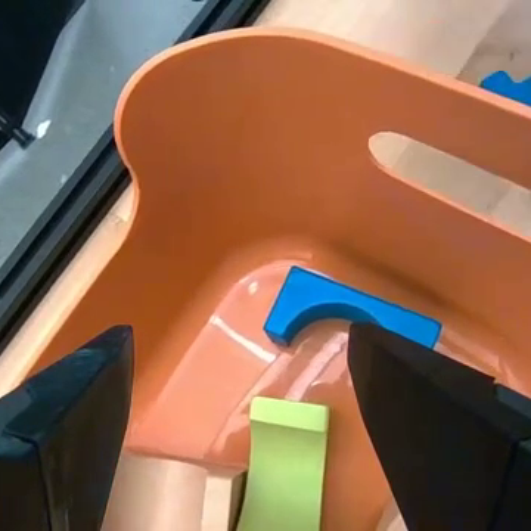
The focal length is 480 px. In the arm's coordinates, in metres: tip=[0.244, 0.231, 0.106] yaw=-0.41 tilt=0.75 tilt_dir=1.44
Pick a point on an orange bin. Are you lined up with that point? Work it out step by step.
Orange bin: pixel (255, 108)
Going straight down, the gripper lands at: (273, 391)
Gap right in the picture ~ 0.005 m (measured parallel to the ground, though from here the point appears left of the landing spot)
Gap up in the picture ~ 0.076 m
Picture right, in the arm's axes = (cos(yaw), sin(yaw)) = (cos(-0.41), sin(-0.41)) = (0.917, -0.399)
Picture up, in the arm's axes = (-sin(yaw), cos(yaw)) = (0.399, 0.917)
Move = gap right * picture right + gap up * picture up = 0.005 * (0.917, -0.399) + 0.076 * (0.399, 0.917) = (0.035, 0.068) m
Goal = tip + move = (0.244, 0.231) + (0.035, 0.068) = (0.279, 0.299) m
Length of the move = sqrt(0.035**2 + 0.068**2) = 0.076 m
Lined up (within 0.02 m)? 0.076 >= 0.02, so no
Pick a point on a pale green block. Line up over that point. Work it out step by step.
Pale green block: pixel (282, 508)
Going straight down, the gripper lands at: (273, 391)
Gap right in the picture ~ 0.000 m
Gap up in the picture ~ -0.042 m
Picture right, in the arm's axes = (cos(yaw), sin(yaw)) = (cos(-0.41), sin(-0.41)) = (0.917, -0.399)
Picture up, in the arm's axes = (-sin(yaw), cos(yaw)) = (0.399, 0.917)
Move = gap right * picture right + gap up * picture up = 0.000 * (0.917, -0.399) + (-0.042) * (0.399, 0.917) = (-0.017, -0.039) m
Goal = tip + move = (0.244, 0.231) + (-0.017, -0.039) = (0.227, 0.192) m
Length of the move = sqrt((-0.017)**2 + (-0.039)**2) = 0.043 m
Lined up already (within 0.02 m)? 0.043 >= 0.02, so no
